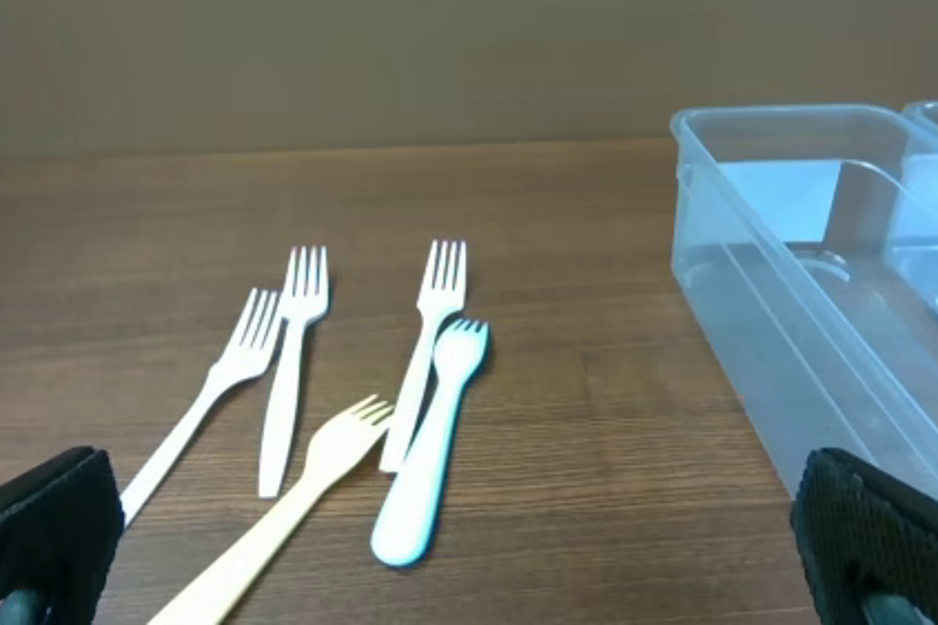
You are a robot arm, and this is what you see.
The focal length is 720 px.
Which way, and how far, should the hand shift sideways to be centered on the white plastic fork at [242, 366]? Answer: left 4.5 inches
The white plastic fork at [242, 366]: how far in front of the fingers, along the direction the hand points? Answer: 9.2 inches
